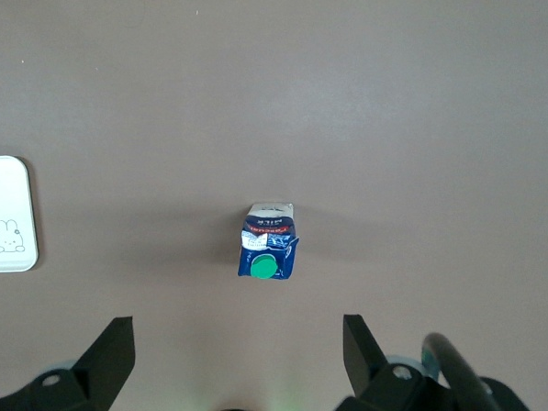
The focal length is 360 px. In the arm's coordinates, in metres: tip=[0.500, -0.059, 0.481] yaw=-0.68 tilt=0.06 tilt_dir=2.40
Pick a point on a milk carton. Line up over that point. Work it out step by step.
Milk carton: at (269, 236)
Where the gripper would land: (270, 195)
Error right in the picture ≈ 0.005 m
Error up in the picture ≈ -0.028 m
Picture right, in the arm's axes = (cos(yaw), sin(yaw)) = (cos(-0.68), sin(-0.68)) = (0.778, -0.629)
Picture up, in the arm's axes = (-sin(yaw), cos(yaw)) = (0.629, 0.778)
Move = error right × picture right + error up × picture up = 0.005 × (0.778, -0.629) + (-0.028) × (0.629, 0.778) = (-0.014, -0.025) m
New position = tip + move = (0.500, -0.059) + (-0.014, -0.025) = (0.486, -0.084) m
Distance to move = √((-0.014)² + (-0.025)²) = 0.029 m
Already lined up (within 0.02 m)? 0.029 ≥ 0.02, so no
